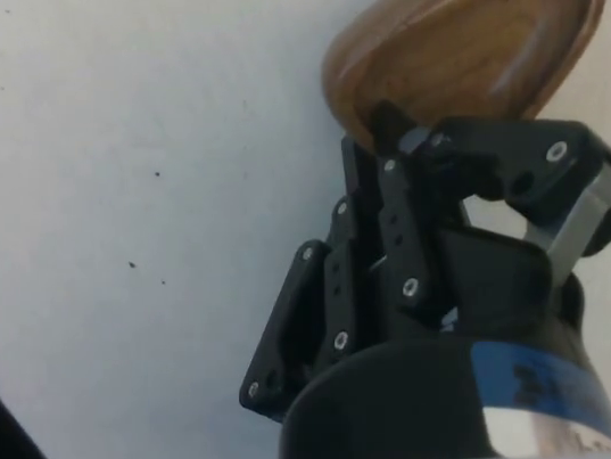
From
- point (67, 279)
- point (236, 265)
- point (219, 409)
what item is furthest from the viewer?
point (219, 409)

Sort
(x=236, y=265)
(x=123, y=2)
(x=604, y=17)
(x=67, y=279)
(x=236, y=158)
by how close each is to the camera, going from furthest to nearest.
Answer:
(x=67, y=279)
(x=236, y=265)
(x=236, y=158)
(x=123, y=2)
(x=604, y=17)

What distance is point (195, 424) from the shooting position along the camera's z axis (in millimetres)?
432

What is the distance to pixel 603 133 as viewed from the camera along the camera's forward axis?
0.278m

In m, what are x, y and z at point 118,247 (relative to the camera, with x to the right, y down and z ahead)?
(-0.097, 0.009, 0.358)

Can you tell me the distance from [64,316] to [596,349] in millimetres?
286

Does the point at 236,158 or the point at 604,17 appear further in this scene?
the point at 236,158

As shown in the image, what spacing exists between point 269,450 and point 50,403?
5.70 inches

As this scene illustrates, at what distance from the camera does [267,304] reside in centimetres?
36.2

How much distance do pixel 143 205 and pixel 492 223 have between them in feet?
0.542

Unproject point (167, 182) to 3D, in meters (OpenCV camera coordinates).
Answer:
(-0.065, -0.022, 0.329)

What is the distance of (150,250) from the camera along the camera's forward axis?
0.355 metres

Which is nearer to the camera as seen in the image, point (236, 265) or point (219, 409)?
point (236, 265)

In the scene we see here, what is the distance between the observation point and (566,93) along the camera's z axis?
271 millimetres

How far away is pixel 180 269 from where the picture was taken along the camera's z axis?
1.178 ft

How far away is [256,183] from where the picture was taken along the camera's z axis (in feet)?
1.050

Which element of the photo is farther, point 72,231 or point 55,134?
point 72,231

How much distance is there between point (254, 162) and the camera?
1.029ft

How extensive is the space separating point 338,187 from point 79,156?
124mm

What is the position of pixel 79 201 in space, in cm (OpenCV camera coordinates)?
(-11.3, -1.4, 34.4)

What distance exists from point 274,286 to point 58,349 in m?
0.151

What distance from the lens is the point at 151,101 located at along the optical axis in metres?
0.305

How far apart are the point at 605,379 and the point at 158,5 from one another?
0.276m
